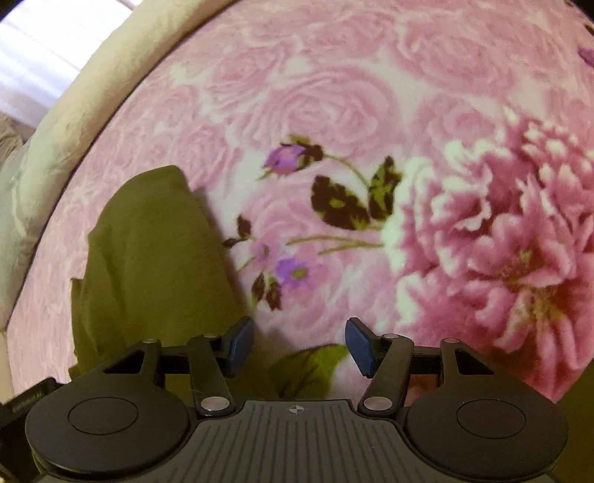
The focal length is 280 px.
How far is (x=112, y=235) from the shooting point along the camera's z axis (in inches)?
7.02

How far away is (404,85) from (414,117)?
0.04 metres

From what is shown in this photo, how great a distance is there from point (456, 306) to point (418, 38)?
0.25 metres

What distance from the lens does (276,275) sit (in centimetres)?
19.3

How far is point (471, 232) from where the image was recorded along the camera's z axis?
0.14m

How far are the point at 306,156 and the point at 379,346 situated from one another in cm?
15.8

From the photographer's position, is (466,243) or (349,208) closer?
(466,243)

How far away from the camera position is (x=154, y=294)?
0.495 feet

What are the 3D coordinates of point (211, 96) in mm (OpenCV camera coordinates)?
(-106, -200, 294)

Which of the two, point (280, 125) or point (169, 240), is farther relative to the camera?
point (280, 125)

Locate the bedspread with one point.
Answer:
(334, 93)

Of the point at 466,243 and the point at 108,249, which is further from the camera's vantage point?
the point at 108,249

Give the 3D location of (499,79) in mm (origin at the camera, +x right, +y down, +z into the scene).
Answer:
(171, -150, 150)

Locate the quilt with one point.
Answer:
(75, 97)

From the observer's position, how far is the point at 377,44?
0.21 m

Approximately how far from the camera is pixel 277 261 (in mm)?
195

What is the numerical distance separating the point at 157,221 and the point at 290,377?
13.5cm

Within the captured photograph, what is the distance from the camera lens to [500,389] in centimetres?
5.3

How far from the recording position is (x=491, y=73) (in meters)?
0.15
